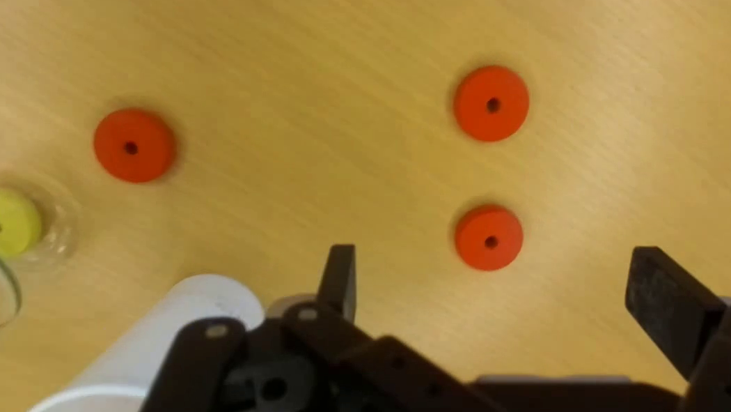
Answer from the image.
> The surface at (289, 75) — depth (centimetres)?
The distance from the camera to the surface at (289, 75) is 25.6 cm.
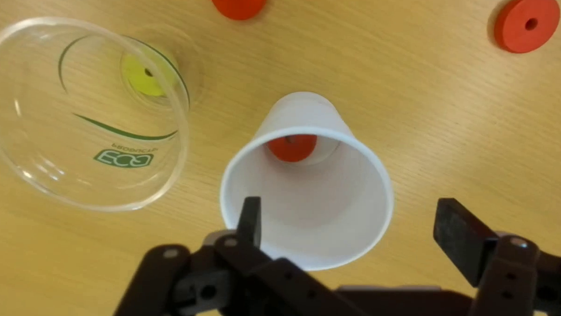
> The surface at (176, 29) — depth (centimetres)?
The distance from the camera to the surface at (176, 29) is 24.3 cm.
